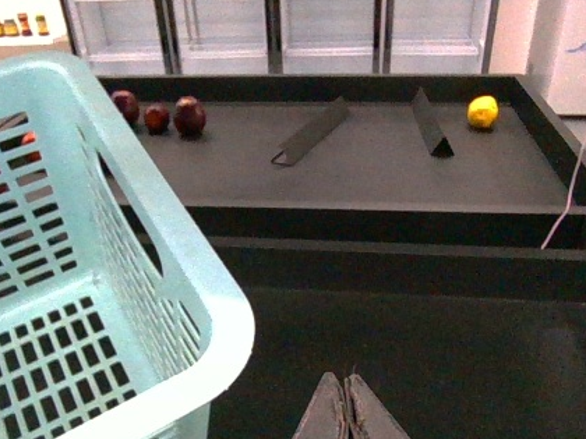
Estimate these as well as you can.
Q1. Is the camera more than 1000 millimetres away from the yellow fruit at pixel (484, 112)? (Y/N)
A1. Y

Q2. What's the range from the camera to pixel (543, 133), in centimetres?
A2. 117.3 centimetres

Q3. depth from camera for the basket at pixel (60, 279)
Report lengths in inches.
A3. 18.3 inches

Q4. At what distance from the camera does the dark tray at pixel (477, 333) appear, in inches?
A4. 26.9 inches

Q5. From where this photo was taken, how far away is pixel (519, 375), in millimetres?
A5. 621 millimetres

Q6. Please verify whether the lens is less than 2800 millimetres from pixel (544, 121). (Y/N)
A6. Y

